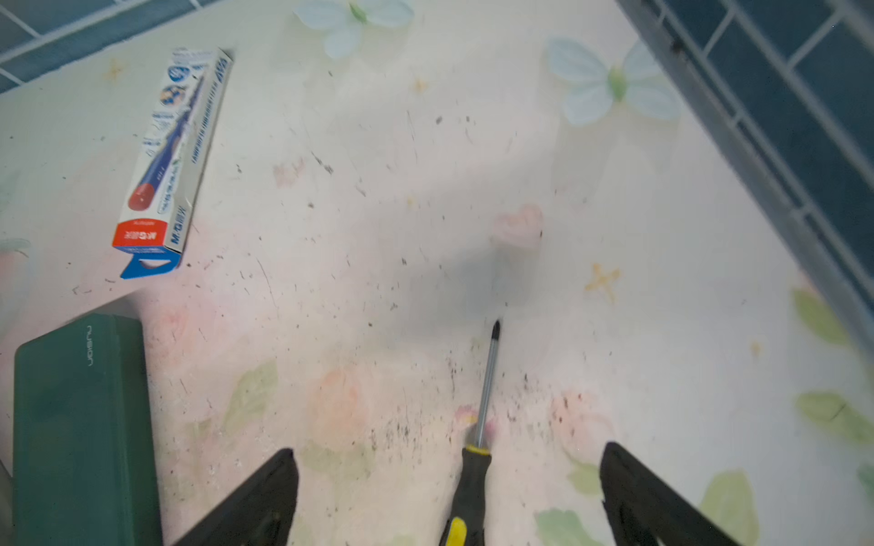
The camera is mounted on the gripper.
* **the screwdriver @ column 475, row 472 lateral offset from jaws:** 0.7in to the right.
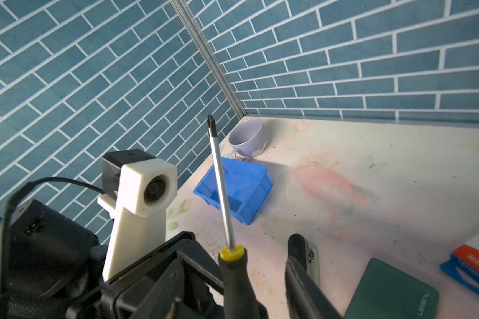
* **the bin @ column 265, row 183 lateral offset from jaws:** 3.5in to the right.
